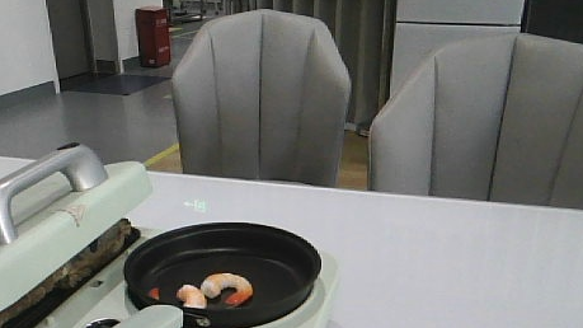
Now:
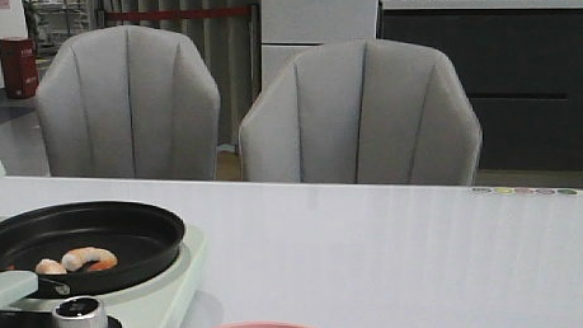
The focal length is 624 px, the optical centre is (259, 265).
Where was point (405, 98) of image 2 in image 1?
[556, 101]
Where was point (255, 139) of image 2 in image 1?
[387, 138]
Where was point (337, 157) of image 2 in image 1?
[473, 157]
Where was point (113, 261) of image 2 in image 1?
[249, 291]
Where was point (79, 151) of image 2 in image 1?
[208, 135]
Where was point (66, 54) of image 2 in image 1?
[203, 39]
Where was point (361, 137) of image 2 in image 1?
[501, 140]
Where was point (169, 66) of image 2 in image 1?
[302, 54]
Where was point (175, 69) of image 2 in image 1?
[308, 57]
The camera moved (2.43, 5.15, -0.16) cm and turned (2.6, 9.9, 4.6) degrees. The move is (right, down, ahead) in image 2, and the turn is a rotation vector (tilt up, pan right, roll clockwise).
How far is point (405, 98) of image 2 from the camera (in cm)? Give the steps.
Same point in image 1: (556, 101)
Lens distortion: small
Without the rotation = (556, 101) rotated by (-2.6, -9.9, -4.6) degrees = (419, 123)
Shift in y = 123 − 98 = 25 px
Pixels from centre = 123 − 265 = -142 px
Depth = (focal length × move down − pixels from centre × move ahead) ÷ shift = (624 × 5.15 − (-142) × (-0.16)) ÷ 25 = (3213.6 − 22.72) ÷ 25 = 3190.88 ÷ 25 = 127.6 cm
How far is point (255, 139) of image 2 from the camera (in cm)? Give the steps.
Same point in image 1: (387, 138)
Lens distortion: small
Without the rotation = (387, 138) rotated by (-2.6, -9.9, -4.6) degrees = (268, 164)
Shift in y = 164 − 139 = 25 px
Pixels from centre = 164 − 265 = -101 px
Depth = (focal length × move down − pixels from centre × move ahead) ÷ shift = (624 × 5.15 − (-101) × (-0.16)) ÷ 25 = (3213.6 − 16.16) ÷ 25 = 3197.44 ÷ 25 = 127.9 cm
